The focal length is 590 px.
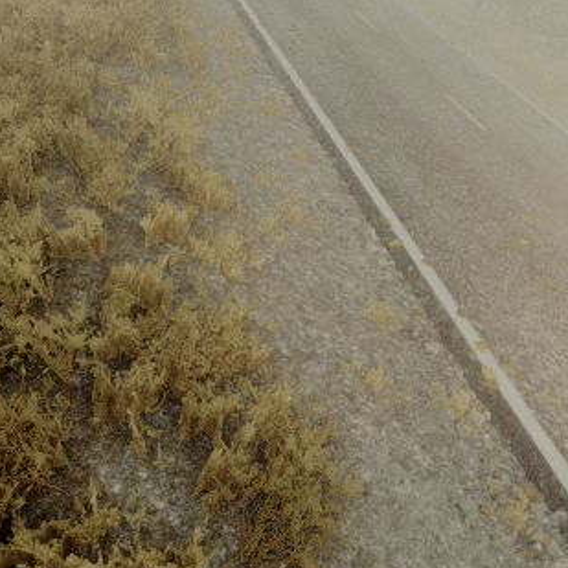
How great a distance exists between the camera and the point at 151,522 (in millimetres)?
3489

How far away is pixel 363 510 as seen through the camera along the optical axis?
13.2ft

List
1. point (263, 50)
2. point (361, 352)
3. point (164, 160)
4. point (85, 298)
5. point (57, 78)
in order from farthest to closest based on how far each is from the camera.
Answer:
point (263, 50) → point (57, 78) → point (164, 160) → point (361, 352) → point (85, 298)

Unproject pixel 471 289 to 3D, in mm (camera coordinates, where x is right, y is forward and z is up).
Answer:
(2004, 6289, -32)

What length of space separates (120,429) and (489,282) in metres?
4.35

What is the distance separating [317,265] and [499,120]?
7.52 meters

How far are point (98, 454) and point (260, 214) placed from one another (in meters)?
3.30

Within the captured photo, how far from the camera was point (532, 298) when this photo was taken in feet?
21.4

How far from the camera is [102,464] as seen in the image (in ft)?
12.0

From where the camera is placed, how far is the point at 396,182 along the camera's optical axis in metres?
7.71

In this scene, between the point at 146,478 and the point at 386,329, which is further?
the point at 386,329

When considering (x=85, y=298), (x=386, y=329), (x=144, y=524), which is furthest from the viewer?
(x=386, y=329)

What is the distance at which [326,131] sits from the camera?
8.37 meters

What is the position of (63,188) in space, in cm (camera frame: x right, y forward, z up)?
(-211, 560, 94)

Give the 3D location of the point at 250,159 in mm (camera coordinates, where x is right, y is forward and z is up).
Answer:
(-410, 7222, 1584)

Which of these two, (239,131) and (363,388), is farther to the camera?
(239,131)

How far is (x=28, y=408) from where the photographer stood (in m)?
3.03

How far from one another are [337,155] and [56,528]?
594 cm

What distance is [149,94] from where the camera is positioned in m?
6.40

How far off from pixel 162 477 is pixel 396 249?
12.5 feet

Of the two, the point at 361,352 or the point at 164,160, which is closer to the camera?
the point at 361,352

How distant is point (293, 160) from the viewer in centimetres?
759

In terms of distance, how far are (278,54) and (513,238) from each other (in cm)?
546
